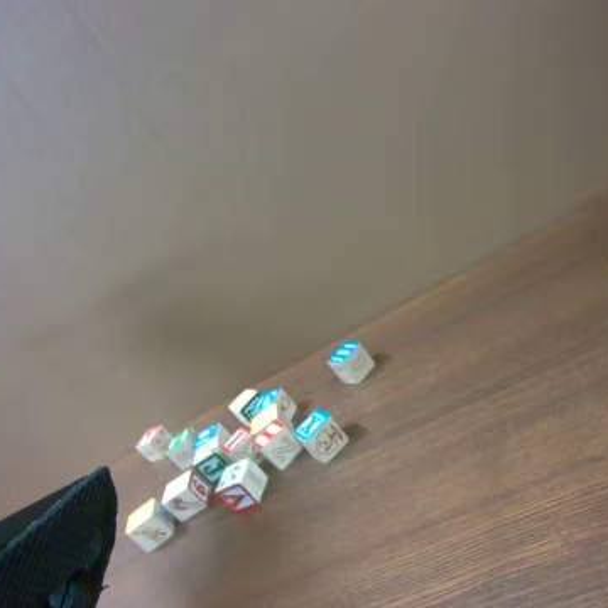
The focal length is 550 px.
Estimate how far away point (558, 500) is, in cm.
30.5
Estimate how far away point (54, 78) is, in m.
0.546
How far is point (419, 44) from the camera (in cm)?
52.7
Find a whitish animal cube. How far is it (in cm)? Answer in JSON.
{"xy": [348, 360], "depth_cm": 54.5}
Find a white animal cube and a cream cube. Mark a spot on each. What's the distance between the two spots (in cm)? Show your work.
White animal cube: pixel (320, 433), depth ≈ 46.0 cm
Cream cube: pixel (188, 490), depth ≈ 51.2 cm
Gap in the image plane ≈ 14.6 cm
Depth gap = 51.2 - 46.0 = 5.2 cm
Total distance = √(gap in the image plane² + depth gap²) = √(14.6² + 5.2²) = 15.5 cm
